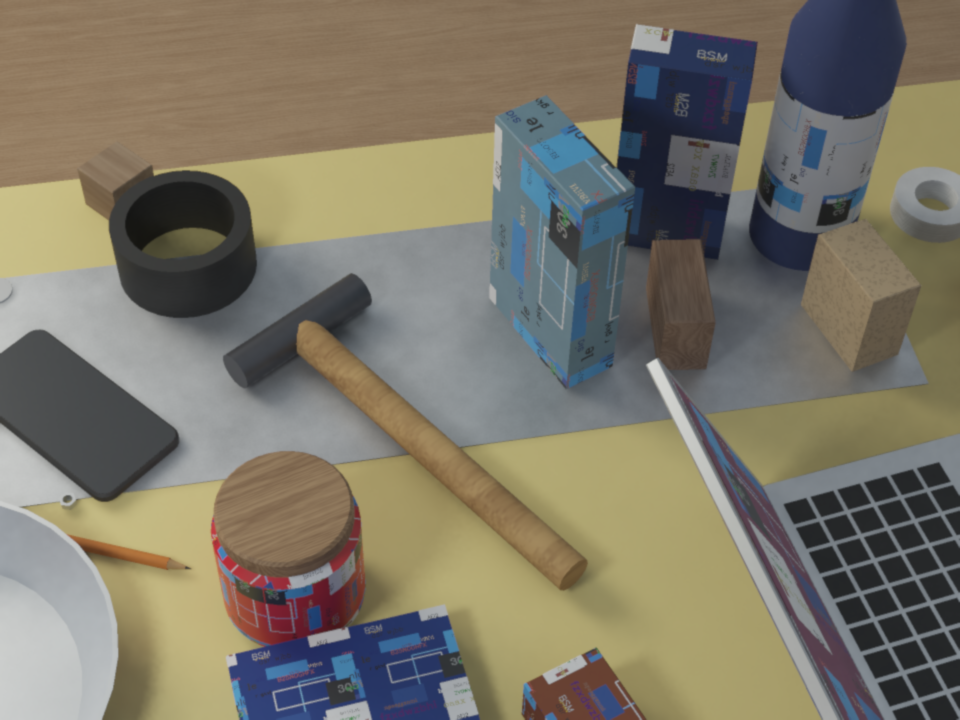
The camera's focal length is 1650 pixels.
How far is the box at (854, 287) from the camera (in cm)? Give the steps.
Physical size ~ 9.5 cm
Opposite edges: (818, 239), (900, 347)
Size in pixels = sqrt((900 - 818)**2 + (347 - 239)**2) = 136 px
Depth = focal length * physical size / size in pixels = 1650 * 9.5 / 136 = 115.3 cm
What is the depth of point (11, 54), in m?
2.513
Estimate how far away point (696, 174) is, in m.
1.141
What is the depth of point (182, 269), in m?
1.122
